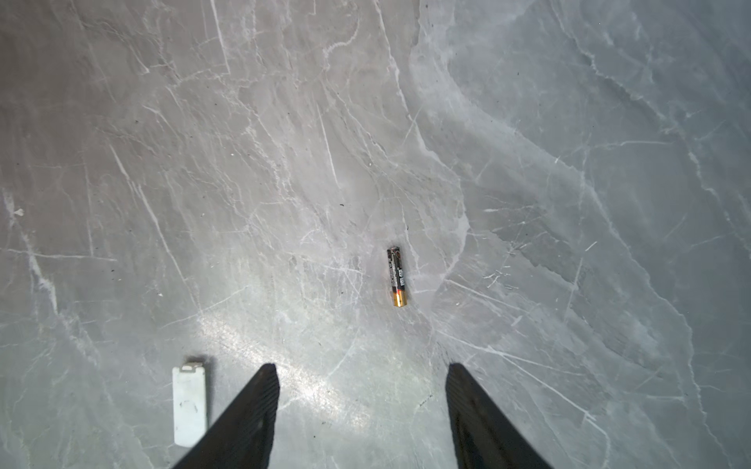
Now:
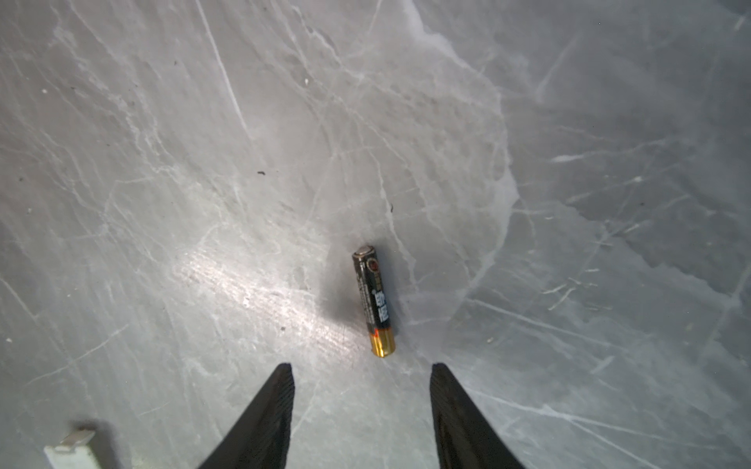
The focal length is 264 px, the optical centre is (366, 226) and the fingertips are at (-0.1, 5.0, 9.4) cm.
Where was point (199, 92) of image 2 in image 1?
[315, 163]
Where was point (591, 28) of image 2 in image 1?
[497, 156]
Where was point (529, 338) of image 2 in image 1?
[478, 303]
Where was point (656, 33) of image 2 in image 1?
[524, 161]
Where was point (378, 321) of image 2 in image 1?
[399, 285]
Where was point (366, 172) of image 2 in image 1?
[395, 209]
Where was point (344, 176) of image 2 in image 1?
[384, 210]
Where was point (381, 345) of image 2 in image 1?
[400, 299]
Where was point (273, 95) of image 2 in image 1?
[353, 168]
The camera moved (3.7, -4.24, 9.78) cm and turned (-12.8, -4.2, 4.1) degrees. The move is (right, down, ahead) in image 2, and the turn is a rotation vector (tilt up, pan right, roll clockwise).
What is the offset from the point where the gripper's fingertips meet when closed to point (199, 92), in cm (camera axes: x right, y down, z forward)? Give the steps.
In image 1: (315, 163)
Lens distortion: small
Without the rotation = (315, 163) rotated by (12.8, 4.2, -4.1) degrees = (325, 101)
Parallax in x = 325 − 199 = 126 px
Pixels from centre = 325 − 366 = -41 px
Depth = (focal length × move right − pixels from centre × move ahead) / parallax = (264 × 3.7 − (-41) × 9.78) / 126 = (976.8 − (-400.98)) / 126 = 1377.78 / 126 = 10.9 cm
Right of the camera ≈ -6.9 cm
Down from the camera ≈ -5.2 cm
From the fingertips = (right, down, depth) − fingertips = (-6.9, -5.2, 10.9) − (-0.1, 5.0, 9.4) = (-6.8, -10.2, 1.5) cm
Would closing now pinch that exact spot? no
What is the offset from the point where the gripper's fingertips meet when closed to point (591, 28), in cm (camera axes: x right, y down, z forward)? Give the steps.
In image 1: (497, 156)
Lens distortion: small
Without the rotation = (497, 156) rotated by (12.8, 4.2, -4.1) degrees = (528, 71)
Parallax in x = 528 − 591 = -63 px
Pixels from centre = 528 − 366 = 162 px
Depth = (focal length × move right − pixels from centre × move ahead) / parallax = (264 × 3.7 − 162 × 9.78) / (-63) = (976.8 − 1584.36) / (-63) = -607.56 / (-63) = 9.6 cm
Right of the camera ≈ 8.2 cm
Down from the camera ≈ -6.8 cm
From the fingertips = (right, down, depth) − fingertips = (8.2, -6.8, 9.6) − (-0.1, 5.0, 9.4) = (8.3, -11.8, 0.2) cm
Would closing now pinch that exact spot? no
